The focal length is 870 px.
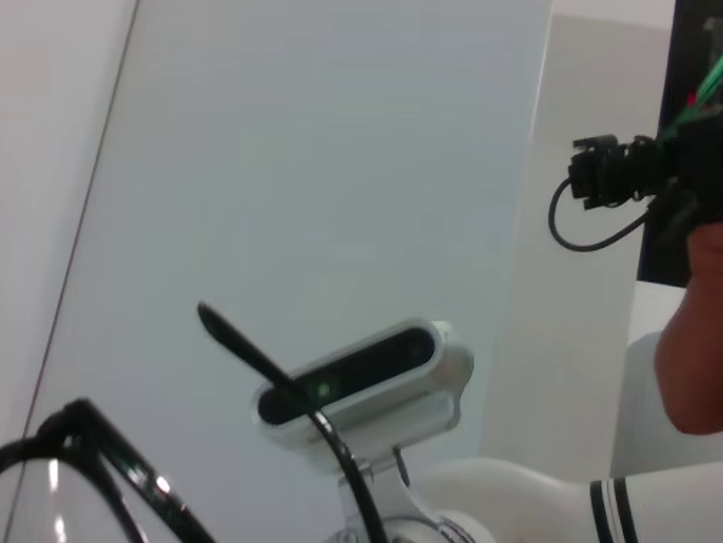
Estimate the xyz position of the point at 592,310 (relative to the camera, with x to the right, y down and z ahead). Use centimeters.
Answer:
(51.0, 8.7, 196.7)

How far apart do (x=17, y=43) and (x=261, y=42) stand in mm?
246

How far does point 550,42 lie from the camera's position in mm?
2062

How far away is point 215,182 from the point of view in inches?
30.66

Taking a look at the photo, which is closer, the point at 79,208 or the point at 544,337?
the point at 79,208

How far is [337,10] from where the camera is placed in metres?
0.822

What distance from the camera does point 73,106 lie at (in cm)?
72.3

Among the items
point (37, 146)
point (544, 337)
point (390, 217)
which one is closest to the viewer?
point (37, 146)

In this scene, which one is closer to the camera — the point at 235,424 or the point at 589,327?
the point at 235,424

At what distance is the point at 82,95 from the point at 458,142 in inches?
13.03

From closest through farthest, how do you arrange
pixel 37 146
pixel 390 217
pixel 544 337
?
pixel 37 146 → pixel 390 217 → pixel 544 337

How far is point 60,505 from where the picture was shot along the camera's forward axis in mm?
709

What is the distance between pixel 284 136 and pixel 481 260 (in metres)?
0.209

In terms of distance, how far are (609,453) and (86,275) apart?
1.436m

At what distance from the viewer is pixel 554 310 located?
6.443 ft

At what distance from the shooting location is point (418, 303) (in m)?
0.765

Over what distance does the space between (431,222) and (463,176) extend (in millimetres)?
52

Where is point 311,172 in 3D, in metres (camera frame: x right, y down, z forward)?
(-0.045, -0.089, 0.784)

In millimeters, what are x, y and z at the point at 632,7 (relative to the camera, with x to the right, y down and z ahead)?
(607, -593, 2039)

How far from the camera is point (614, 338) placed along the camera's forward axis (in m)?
1.958

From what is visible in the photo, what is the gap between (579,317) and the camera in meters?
1.963

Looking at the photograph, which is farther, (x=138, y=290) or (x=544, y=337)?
(x=544, y=337)

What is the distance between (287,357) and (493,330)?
0.595 feet
